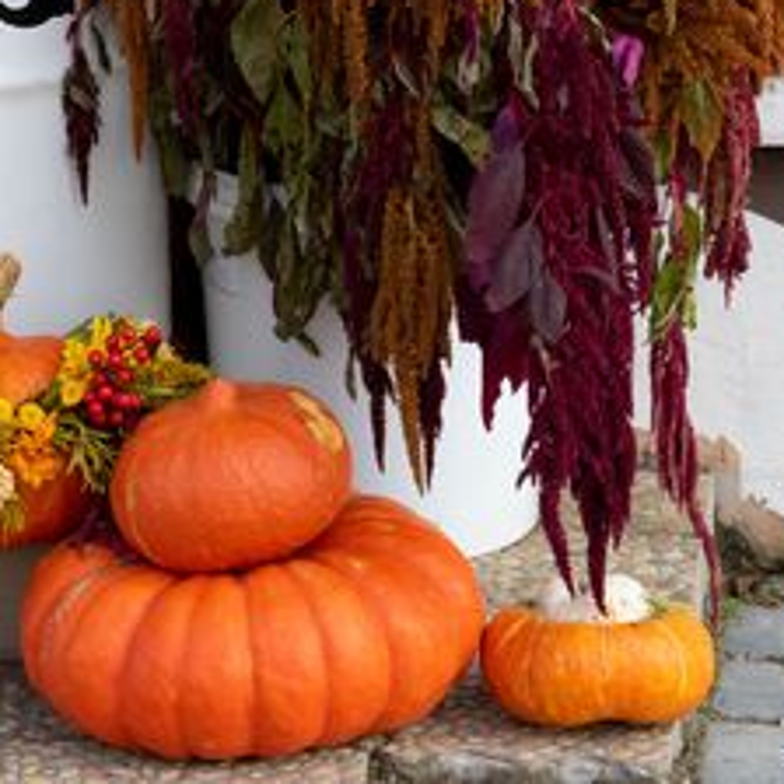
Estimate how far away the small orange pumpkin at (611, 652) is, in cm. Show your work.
Endpoints: (479, 655), (715, 646)
Actual span ≈ 29.3 cm
Apparent span = √((715 - 479)² + (655 - 646)²) = 236 px
Focal length ≈ 3030 px
Depth = focal length × actual span / apparent span = 3030 × 29.3 / 236 = 376.2 cm
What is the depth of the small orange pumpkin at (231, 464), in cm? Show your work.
Endpoints: (108, 488), (352, 487)
Actual span ≈ 30.3 cm
Apparent span = √((352 - 108)² + (488 - 487)²) = 244 px
Depth = focal length × actual span / apparent span = 3030 × 30.3 / 244 = 376.3 cm
